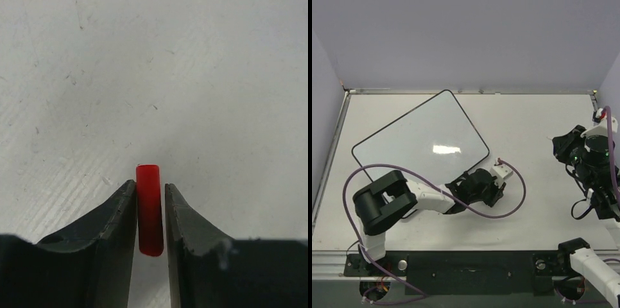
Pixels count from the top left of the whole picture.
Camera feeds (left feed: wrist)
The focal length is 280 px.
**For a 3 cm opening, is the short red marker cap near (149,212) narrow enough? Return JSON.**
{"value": true}

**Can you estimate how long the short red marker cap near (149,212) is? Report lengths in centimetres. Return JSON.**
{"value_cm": 4.6}

